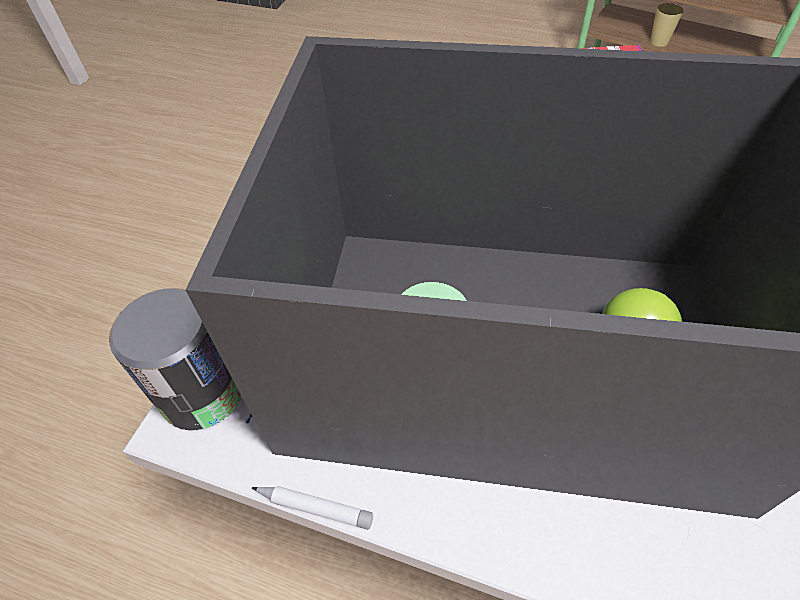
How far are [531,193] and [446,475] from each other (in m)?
0.266

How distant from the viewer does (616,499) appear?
447mm

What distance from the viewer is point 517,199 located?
54.9cm

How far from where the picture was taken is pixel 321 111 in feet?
1.598

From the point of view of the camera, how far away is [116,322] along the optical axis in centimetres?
43.2

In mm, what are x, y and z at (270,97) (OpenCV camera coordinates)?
(-440, -688, 1966)

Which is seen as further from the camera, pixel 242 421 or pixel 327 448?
pixel 242 421

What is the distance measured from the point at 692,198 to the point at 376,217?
296 millimetres

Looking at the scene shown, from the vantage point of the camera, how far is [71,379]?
51.76 inches

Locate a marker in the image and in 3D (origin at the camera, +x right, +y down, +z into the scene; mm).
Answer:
(318, 506), at (-62, 157, 440)

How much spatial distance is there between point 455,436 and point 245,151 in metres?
1.587

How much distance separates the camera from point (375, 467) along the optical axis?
18.48 inches

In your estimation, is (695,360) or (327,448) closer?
(695,360)

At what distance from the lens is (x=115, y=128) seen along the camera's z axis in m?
1.890

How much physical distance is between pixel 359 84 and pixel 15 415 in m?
1.207

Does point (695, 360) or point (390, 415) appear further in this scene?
point (390, 415)

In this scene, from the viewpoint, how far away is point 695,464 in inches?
14.93

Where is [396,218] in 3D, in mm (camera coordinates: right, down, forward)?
(-4, -84, 593)
